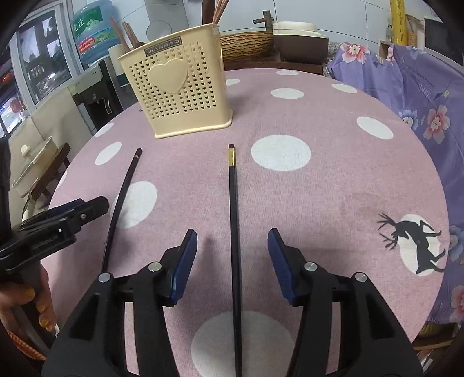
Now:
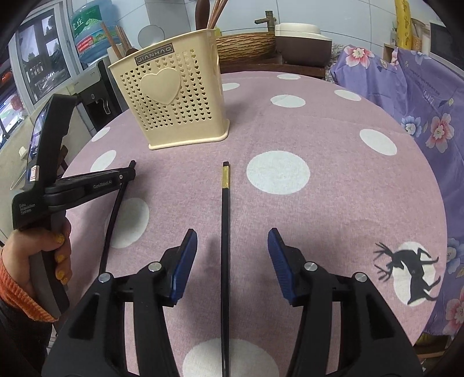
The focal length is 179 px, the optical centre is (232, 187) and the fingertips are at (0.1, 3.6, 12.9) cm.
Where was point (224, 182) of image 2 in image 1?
[230, 162]
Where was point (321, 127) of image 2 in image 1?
[320, 115]
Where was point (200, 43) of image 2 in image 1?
[206, 36]
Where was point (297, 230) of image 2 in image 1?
[303, 202]
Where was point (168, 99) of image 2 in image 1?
[175, 88]
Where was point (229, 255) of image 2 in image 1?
[238, 226]
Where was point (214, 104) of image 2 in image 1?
[219, 93]
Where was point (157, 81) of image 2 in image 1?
[165, 71]
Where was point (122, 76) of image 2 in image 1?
[131, 67]
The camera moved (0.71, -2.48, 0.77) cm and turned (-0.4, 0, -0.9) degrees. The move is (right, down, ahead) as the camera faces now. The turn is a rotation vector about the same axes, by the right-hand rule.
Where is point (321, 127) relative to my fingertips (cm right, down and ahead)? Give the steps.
In image 1: (320, 115)
Lens distortion: too large to triangulate
Depth ≈ 24.2 cm
Right of the camera ≈ 13.9 cm
Down from the camera ≈ -9.3 cm
From the fingertips = (right, down, depth) - fingertips = (13.9, -9.3, 24.2) - (0.1, 3.6, 12.9) = (13.8, -12.9, 11.3) cm
Between the fingers? no
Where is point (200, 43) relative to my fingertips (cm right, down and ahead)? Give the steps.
In image 1: (206, 36)
Lens distortion: too large to triangulate
Depth ≈ 14.3 cm
Right of the camera ≈ -3.4 cm
Down from the camera ≈ -15.4 cm
From the fingertips = (right, down, depth) - fingertips = (-3.4, -15.4, 14.3) - (0.1, 3.6, 12.9) = (-3.5, -19.0, 1.4) cm
Between the fingers? no
